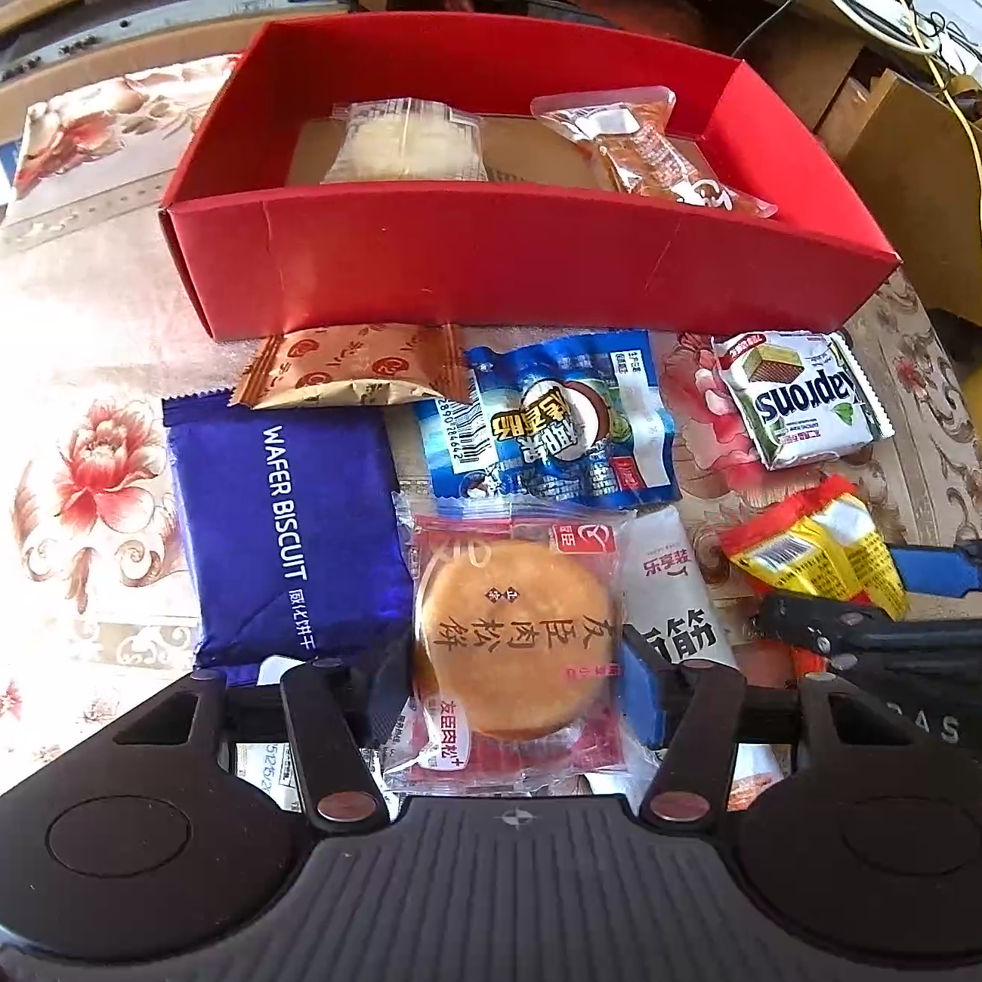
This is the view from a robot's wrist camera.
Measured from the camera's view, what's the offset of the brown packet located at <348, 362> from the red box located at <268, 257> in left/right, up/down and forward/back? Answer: 1.0 in to the right, 1.3 in down and 0.8 in forward
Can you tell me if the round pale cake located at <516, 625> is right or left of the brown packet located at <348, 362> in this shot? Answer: right
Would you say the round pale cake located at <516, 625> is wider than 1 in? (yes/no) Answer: yes
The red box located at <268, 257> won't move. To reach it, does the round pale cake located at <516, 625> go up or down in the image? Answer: up
